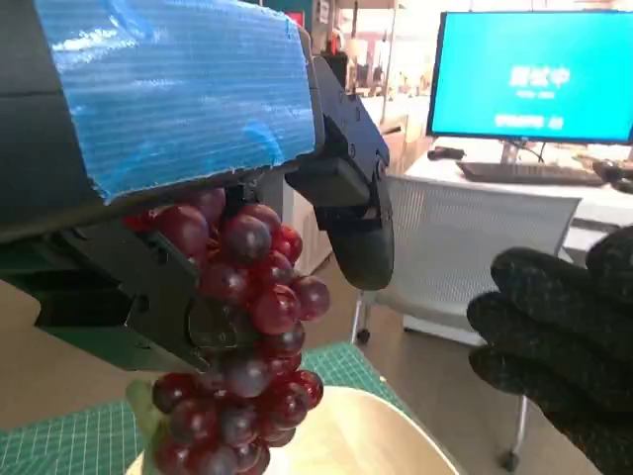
How much extra depth does the surface at (x=467, y=122) have over the surface at (x=487, y=222) in millimeters?

300

What is the depth value of the monitor at (x=534, y=73) in millimeters?

1215

What's the range from the camera to the plate at (x=367, y=435) in millimeters?

327

